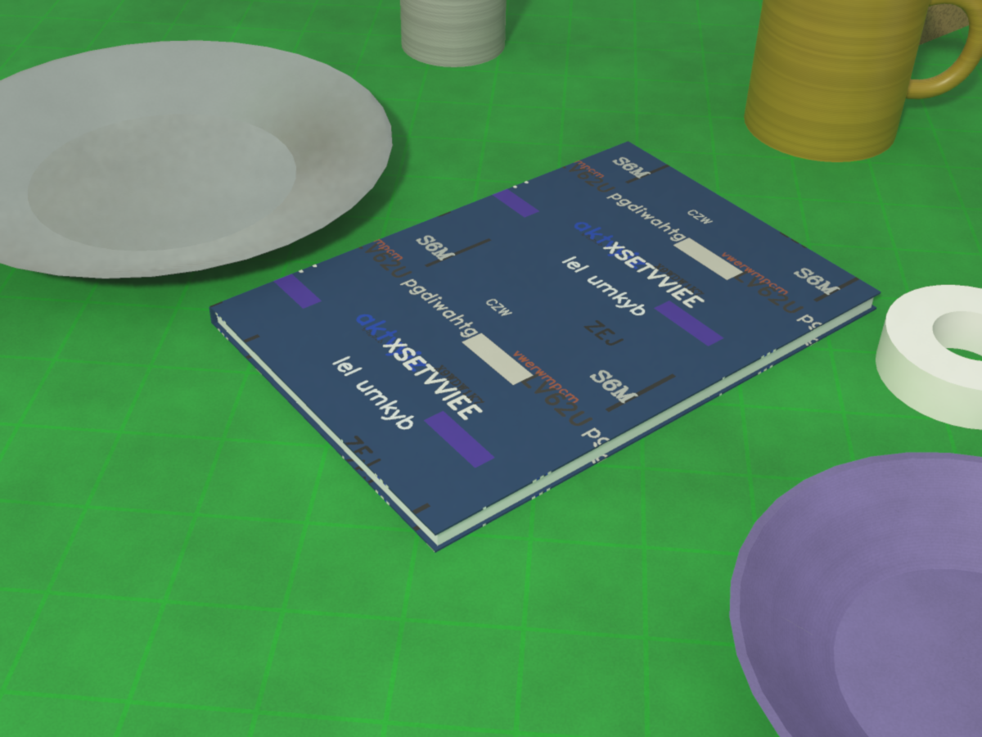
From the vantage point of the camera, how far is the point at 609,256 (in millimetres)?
550

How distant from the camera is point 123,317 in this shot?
1.723 ft

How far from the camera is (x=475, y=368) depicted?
489 millimetres

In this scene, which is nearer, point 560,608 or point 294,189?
point 560,608

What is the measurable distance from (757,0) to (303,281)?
0.40 metres

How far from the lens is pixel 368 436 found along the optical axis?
458mm

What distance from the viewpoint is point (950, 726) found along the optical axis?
373 mm

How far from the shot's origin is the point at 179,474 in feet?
1.49

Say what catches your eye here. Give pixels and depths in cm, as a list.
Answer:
- book (534, 332): 50.7 cm

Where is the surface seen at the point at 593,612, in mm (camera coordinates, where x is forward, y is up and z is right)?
(409, -79, 33)

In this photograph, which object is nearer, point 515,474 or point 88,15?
point 515,474

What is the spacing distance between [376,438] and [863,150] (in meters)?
0.32

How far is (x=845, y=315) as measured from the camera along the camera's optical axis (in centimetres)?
52.8

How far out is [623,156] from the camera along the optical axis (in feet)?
2.02

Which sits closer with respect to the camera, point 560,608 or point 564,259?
point 560,608

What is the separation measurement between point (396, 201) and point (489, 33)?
15.7 cm

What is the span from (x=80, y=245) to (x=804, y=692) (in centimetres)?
36.2

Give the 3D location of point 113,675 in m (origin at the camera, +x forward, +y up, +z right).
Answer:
(0.387, -0.094, -0.116)
